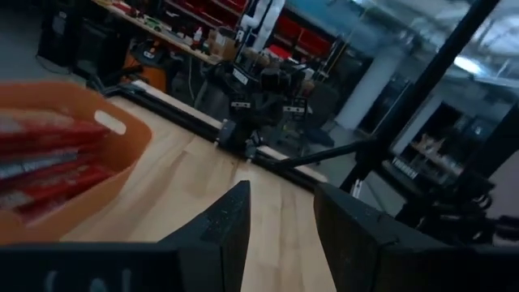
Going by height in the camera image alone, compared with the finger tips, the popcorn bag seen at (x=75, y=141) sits higher.
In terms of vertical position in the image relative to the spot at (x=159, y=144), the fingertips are further down.
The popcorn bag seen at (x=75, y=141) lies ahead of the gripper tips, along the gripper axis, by 23.7 cm.
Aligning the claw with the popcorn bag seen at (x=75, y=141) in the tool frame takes 26.4 cm to the left and 5.6 cm down.
